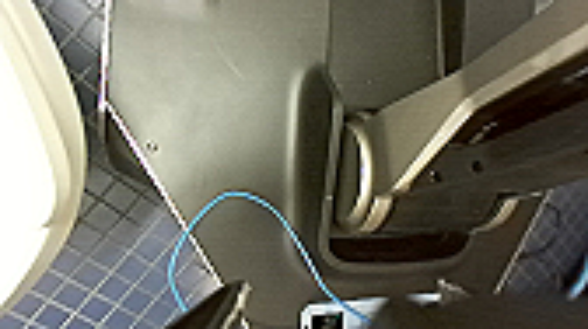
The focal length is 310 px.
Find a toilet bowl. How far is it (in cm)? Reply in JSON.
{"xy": [40, 127], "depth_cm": 16.9}
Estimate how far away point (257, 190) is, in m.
0.336
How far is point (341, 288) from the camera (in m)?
0.366
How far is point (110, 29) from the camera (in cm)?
28.9
